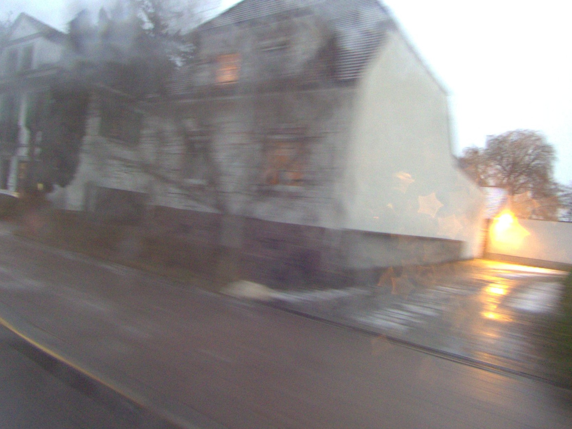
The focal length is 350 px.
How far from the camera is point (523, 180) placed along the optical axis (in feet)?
178

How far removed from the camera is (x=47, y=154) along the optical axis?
1340 centimetres

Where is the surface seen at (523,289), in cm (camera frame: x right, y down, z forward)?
(722, 219, 1053)

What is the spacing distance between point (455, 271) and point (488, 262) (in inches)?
418

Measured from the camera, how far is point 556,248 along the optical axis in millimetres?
23058

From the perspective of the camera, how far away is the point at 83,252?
778cm

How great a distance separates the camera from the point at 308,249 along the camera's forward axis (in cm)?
929

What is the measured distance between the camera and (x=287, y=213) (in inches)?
382

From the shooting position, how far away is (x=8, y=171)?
1970cm

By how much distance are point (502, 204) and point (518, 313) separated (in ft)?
84.5

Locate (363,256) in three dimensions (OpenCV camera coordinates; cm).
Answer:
(212, 110, 952)

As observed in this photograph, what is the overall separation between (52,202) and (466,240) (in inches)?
825

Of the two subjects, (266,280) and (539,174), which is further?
(539,174)

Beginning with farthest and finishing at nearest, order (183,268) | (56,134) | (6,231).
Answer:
(56,134), (6,231), (183,268)

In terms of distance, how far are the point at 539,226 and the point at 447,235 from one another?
1246cm

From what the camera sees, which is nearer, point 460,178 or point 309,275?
point 309,275

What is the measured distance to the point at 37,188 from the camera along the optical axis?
14.7 metres

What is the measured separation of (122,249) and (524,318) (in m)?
8.00

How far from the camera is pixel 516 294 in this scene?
935 cm

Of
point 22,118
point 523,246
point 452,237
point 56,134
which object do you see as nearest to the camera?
point 56,134

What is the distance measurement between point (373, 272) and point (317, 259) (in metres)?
2.89

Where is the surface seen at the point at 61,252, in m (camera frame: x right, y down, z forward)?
(-4.90, 0.81, 7.79)
